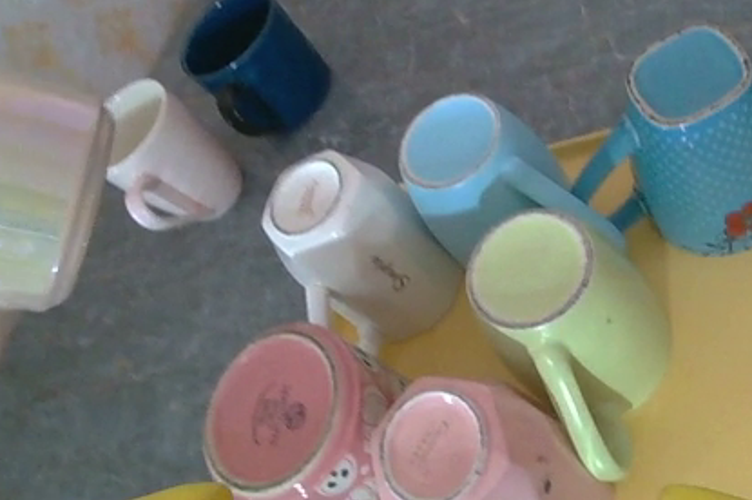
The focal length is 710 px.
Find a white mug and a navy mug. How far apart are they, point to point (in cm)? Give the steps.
White mug: pixel (176, 174), depth: about 52.1 cm
Navy mug: pixel (249, 57), depth: about 51.6 cm
Offset in the image plane: about 10.2 cm
Depth offset = 52.1 - 51.6 = 0.5 cm
Total distance = sqrt(offset in the image plane^2 + depth offset^2) = sqrt(10.2^2 + 0.5^2) = 10.2 cm
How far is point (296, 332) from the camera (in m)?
0.326
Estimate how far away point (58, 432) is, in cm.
55.6
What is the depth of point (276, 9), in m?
0.531
